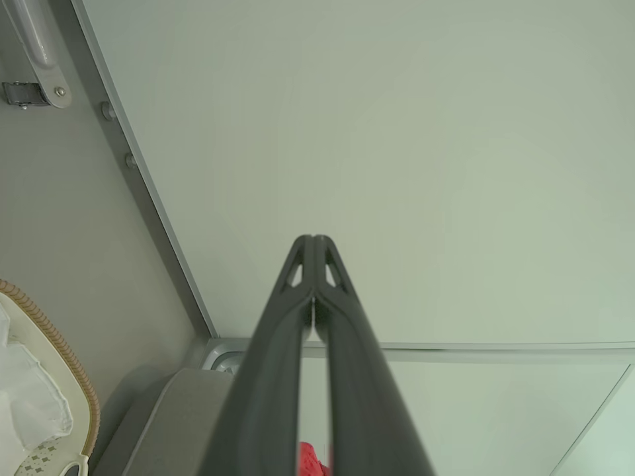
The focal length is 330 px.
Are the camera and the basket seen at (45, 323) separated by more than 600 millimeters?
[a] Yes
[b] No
b
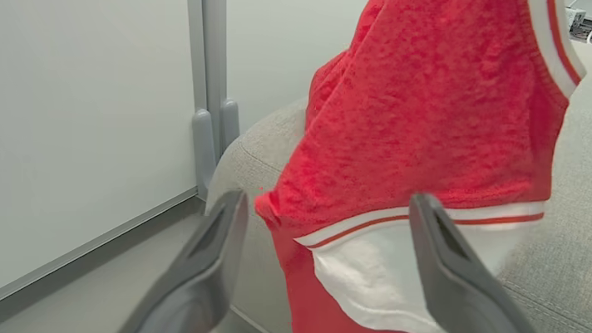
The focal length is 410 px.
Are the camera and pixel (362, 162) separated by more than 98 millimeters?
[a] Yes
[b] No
a
